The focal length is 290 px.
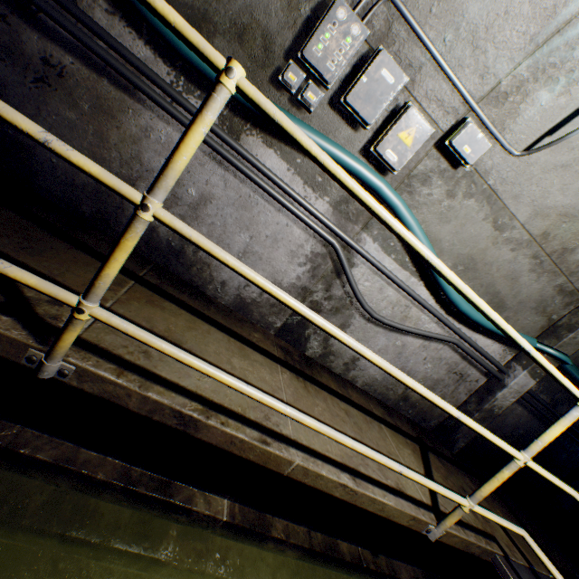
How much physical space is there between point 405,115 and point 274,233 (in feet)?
4.30

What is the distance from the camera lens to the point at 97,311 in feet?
3.59

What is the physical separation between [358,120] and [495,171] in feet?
4.19

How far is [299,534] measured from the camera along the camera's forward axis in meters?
2.06

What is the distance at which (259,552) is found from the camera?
1938mm

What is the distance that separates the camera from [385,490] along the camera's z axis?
6.21 ft

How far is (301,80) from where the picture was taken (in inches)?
79.6

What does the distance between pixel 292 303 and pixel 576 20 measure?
2.56 m

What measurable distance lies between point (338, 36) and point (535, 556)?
4503 mm

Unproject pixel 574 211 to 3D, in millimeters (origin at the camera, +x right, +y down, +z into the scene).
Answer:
(2538, -696, 2574)

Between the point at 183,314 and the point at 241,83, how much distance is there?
1.53 m

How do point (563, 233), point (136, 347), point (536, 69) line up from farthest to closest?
point (563, 233) > point (536, 69) > point (136, 347)

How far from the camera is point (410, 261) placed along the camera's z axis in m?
2.76

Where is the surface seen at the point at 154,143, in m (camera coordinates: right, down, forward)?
(-0.99, -1.07, 2.12)

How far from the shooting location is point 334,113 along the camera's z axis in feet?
7.22

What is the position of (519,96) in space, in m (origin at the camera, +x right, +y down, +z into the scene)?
(1.68, -1.41, 2.12)

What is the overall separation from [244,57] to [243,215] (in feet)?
3.52

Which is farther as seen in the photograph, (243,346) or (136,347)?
(243,346)

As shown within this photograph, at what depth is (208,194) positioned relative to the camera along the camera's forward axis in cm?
231

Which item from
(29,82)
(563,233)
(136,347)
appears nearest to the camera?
(136,347)

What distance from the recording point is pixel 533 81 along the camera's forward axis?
2049 millimetres

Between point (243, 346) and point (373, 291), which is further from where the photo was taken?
point (373, 291)

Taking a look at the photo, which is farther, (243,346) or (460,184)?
(460,184)
